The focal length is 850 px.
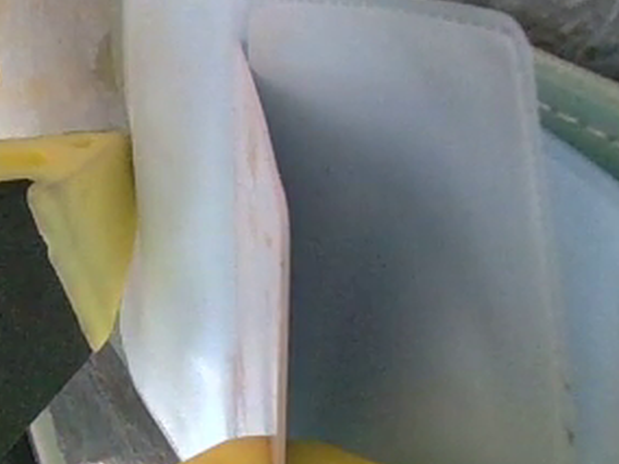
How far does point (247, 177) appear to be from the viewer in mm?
120

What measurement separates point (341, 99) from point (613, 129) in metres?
0.037

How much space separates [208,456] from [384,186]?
0.034m

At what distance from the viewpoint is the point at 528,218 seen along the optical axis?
78 millimetres

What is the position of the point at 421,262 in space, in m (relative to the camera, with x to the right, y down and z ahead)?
(0.012, 0.003, 0.092)

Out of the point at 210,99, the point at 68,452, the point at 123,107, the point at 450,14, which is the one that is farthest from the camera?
the point at 68,452

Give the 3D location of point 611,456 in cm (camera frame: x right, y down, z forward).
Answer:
(2.5, 1.8, 7.3)

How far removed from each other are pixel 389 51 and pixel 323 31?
13 millimetres

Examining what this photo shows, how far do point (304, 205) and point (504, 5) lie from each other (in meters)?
0.040

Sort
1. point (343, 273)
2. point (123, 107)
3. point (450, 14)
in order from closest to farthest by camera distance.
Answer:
point (450, 14) → point (343, 273) → point (123, 107)

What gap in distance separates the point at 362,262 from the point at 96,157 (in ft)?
0.231

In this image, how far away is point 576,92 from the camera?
0.072 metres

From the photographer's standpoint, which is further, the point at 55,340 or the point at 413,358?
the point at 55,340

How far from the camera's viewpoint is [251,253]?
12.0cm

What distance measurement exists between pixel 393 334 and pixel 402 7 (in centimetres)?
3.6

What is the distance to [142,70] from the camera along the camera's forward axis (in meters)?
0.159

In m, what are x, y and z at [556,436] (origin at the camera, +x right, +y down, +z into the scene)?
(0.022, 0.018, 0.079)

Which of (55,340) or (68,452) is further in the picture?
(68,452)

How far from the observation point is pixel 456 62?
0.083 meters

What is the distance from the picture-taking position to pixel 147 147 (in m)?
0.160

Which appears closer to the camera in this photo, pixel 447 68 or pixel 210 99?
pixel 447 68

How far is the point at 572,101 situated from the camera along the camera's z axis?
2.86 inches

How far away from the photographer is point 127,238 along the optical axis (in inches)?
6.49
